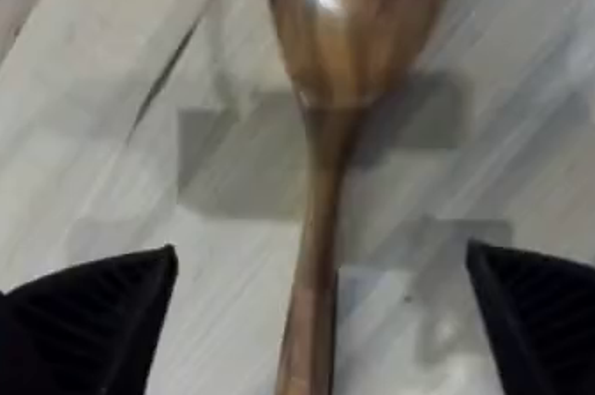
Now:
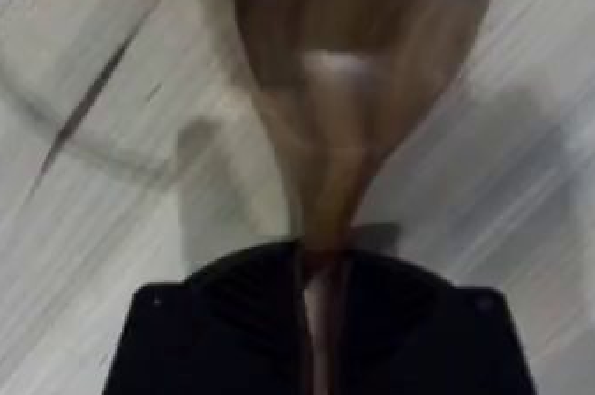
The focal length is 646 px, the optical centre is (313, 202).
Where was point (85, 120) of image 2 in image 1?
[165, 86]
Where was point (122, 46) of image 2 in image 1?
[190, 31]
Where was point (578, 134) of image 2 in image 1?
[544, 90]
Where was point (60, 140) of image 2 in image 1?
[148, 100]
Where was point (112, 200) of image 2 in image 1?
[182, 147]
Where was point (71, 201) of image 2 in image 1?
[154, 148]
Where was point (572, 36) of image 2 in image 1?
[529, 8]
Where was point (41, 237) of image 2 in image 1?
[132, 176]
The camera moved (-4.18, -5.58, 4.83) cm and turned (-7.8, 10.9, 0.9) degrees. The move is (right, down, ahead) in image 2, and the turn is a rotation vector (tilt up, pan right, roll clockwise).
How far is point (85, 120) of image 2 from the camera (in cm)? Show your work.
Same point in image 1: (165, 86)
Lens distortion: small
With the camera's turn undone = (165, 86) rotated by (7.8, -10.9, -0.9) degrees = (17, -15)
Disparity in y = -15 - 120 = -135 px
Pixels from centre = -15 - 202 = -217 px
Depth = (focal length · move down - pixels from centre · move ahead) / disparity = (646 · (-5.58) - (-217) · 4.83) / (-135) = (-3604.68 - (-1048.11)) / (-135) = -2556.57 / (-135) = 18.9 cm
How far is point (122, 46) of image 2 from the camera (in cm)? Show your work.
Same point in image 1: (190, 31)
Lens distortion: small
With the camera's turn undone = (190, 31) rotated by (7.8, -10.9, -0.9) degrees = (43, -78)
Disparity in y = -78 - 46 = -124 px
Pixels from centre = -78 - 202 = -280 px
Depth = (focal length · move down - pixels from centre · move ahead) / disparity = (646 · (-5.58) - (-280) · 4.83) / (-124) = (-3604.68 - (-1352.4)) / (-124) = -2252.28 / (-124) = 18.2 cm
